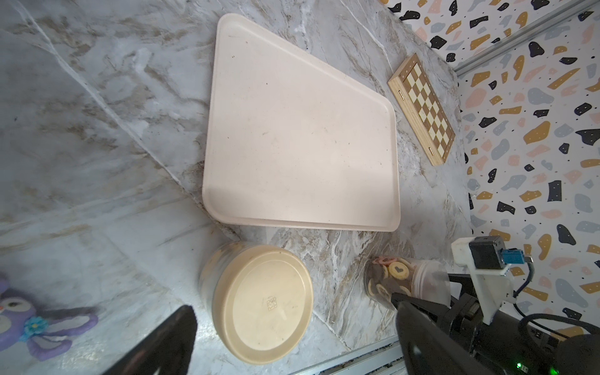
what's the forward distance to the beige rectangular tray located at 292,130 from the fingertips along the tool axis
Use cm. ~26.5 cm
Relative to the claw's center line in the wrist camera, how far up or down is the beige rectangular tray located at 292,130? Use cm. up by 2.6 cm
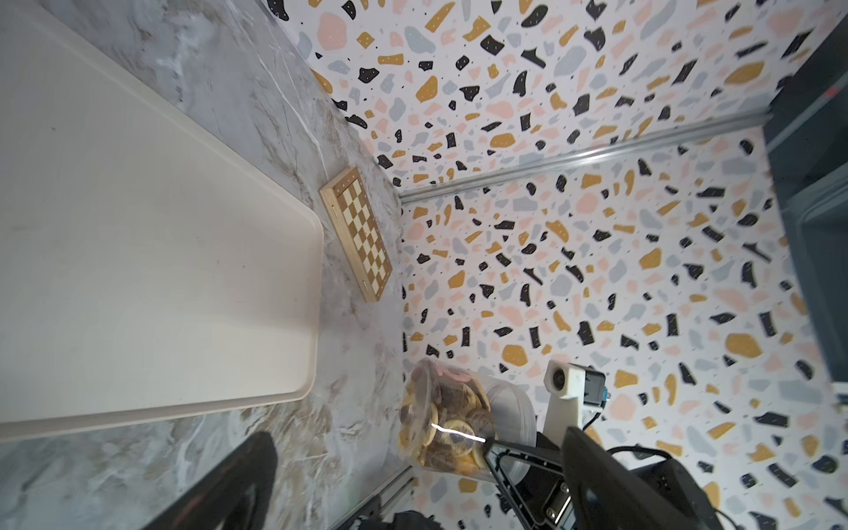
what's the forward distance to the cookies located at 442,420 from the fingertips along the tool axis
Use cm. ~10.0 cm
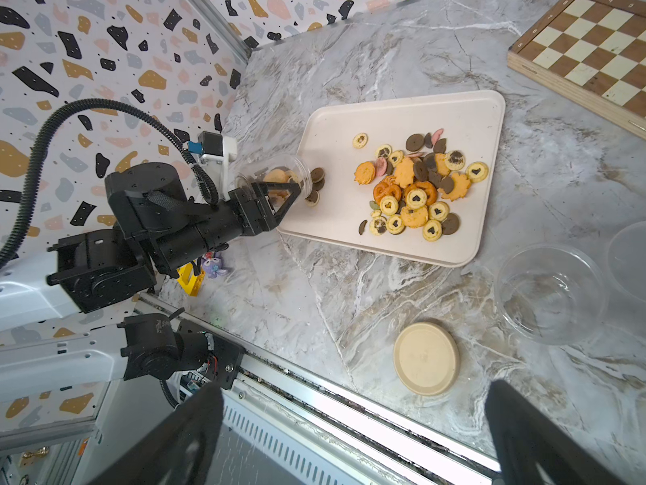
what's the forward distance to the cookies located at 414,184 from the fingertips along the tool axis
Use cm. ~35.0 cm
